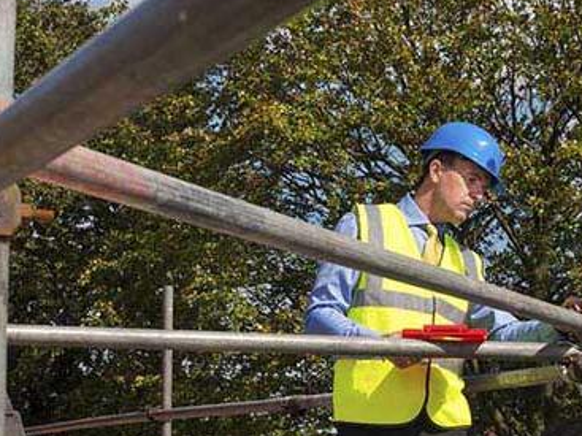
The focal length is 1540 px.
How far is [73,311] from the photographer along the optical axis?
26010 millimetres

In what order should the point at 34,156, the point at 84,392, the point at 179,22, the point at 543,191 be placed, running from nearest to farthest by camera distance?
the point at 179,22 → the point at 34,156 → the point at 543,191 → the point at 84,392

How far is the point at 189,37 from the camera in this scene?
122 cm

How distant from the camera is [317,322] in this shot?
14.1ft

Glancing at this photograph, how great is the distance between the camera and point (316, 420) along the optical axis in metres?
21.2

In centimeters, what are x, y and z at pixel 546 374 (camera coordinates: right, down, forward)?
(74, 45, 444)

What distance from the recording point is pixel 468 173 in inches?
184

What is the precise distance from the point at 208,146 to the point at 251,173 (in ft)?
2.29

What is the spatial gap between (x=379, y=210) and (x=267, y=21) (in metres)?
3.43

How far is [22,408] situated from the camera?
87.5 feet

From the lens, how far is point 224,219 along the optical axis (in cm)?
225

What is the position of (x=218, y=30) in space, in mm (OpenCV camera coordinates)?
(-56, -143, 1190)

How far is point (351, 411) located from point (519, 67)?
16.4 m

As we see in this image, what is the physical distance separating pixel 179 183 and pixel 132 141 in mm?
21503

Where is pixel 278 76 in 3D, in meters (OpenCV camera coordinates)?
(-0.17, -1.92, 21.11)

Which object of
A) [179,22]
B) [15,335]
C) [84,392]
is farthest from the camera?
[84,392]

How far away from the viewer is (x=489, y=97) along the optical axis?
20.3 m

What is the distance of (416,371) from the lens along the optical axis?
442 centimetres

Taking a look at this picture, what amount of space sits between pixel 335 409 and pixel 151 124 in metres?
19.5

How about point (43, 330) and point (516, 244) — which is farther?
point (516, 244)

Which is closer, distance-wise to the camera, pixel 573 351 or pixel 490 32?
pixel 573 351

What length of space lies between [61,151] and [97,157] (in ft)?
1.37

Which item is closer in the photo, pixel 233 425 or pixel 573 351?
pixel 573 351
